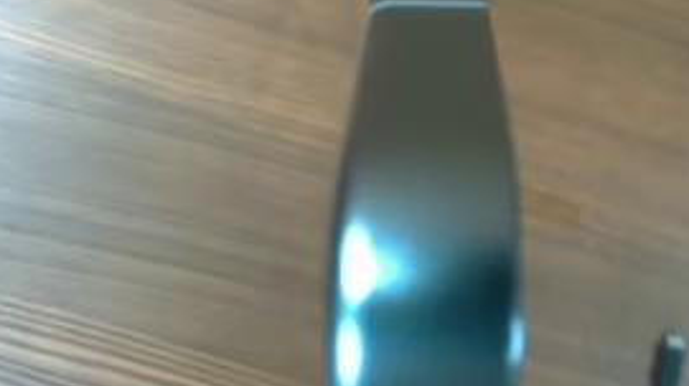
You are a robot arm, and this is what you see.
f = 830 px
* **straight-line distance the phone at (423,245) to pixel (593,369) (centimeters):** 43.2
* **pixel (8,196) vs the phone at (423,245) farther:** pixel (8,196)
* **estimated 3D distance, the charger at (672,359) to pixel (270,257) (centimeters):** 23.2
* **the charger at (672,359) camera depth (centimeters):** 45.2
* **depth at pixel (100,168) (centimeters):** 43.6
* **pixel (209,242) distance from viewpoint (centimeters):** 43.9
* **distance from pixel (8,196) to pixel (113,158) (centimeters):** 5.5
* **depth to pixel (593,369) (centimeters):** 45.4
